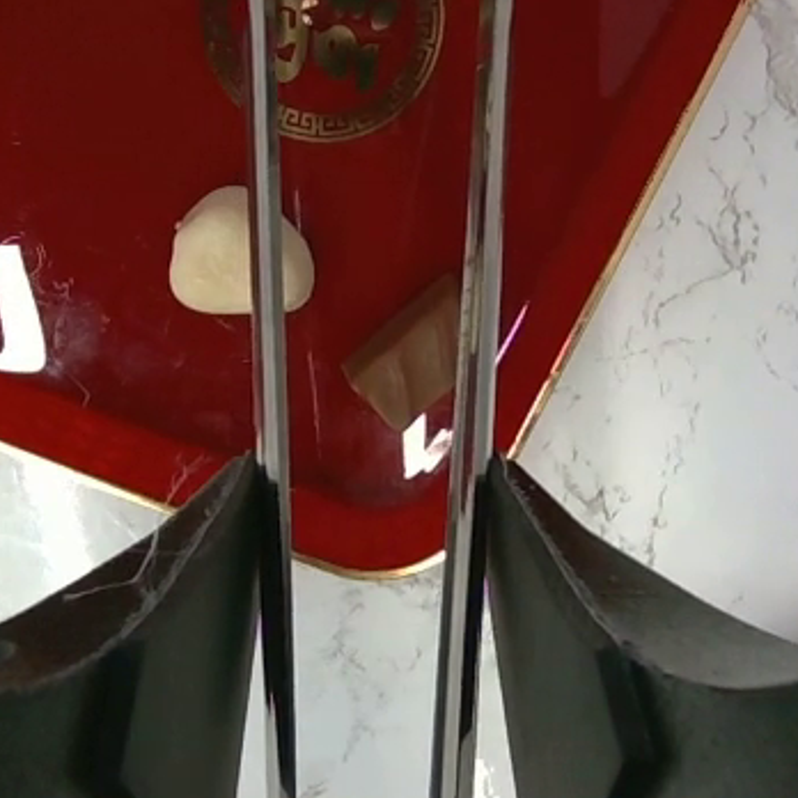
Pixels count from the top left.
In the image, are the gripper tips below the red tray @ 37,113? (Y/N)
Y.
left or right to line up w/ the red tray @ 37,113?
Left.
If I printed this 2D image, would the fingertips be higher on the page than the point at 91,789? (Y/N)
Y.
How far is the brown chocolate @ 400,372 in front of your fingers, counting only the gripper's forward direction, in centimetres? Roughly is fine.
Roughly 5 centimetres.
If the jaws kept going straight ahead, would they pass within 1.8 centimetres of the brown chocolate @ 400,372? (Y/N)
N.
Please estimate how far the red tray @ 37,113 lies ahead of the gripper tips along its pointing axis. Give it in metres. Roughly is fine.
Roughly 0.10 metres.
